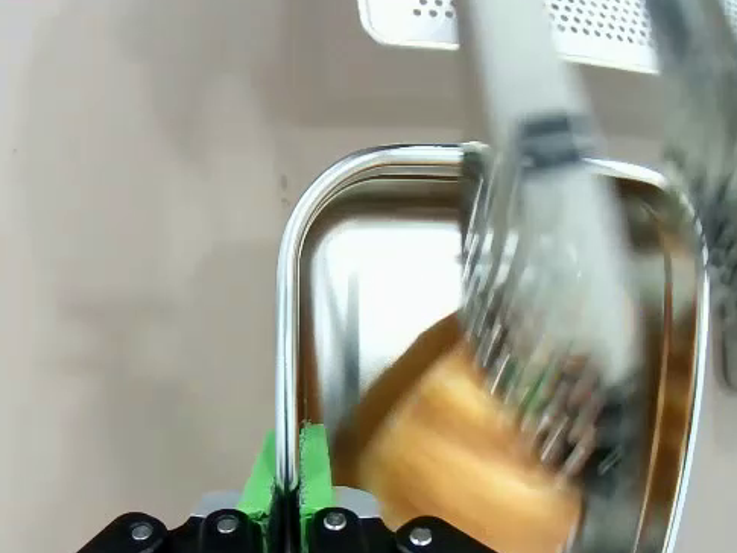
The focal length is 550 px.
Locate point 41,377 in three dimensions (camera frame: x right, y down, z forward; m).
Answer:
(-0.209, 0.063, 0.306)

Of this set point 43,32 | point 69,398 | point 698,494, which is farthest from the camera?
point 698,494

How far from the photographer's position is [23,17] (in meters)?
0.33

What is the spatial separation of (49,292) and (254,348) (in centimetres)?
14.1

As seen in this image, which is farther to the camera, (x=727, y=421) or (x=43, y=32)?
(x=727, y=421)

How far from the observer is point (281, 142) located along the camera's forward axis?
0.36m

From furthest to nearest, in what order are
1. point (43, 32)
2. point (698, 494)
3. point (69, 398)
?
point (698, 494) → point (43, 32) → point (69, 398)

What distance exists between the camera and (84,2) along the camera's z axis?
13.38 inches

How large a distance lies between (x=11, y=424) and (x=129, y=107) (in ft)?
0.75

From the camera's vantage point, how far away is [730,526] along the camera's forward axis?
403mm

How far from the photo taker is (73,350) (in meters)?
0.31

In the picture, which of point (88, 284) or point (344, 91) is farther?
point (344, 91)

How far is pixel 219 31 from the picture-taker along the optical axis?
358 mm

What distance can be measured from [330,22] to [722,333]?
0.41 meters

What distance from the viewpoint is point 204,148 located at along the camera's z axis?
0.35 meters

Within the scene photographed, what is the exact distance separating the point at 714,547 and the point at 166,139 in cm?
57.3

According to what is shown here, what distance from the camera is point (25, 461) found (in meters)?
0.30

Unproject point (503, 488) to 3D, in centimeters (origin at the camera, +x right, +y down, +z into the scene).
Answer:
(4.2, 6.4, 15.6)

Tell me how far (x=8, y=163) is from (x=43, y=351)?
134 millimetres

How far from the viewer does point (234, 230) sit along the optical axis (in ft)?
1.13

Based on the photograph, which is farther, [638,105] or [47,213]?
[638,105]

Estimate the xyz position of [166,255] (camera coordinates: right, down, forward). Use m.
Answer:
(-0.127, -0.014, 0.333)

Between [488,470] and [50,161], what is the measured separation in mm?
330
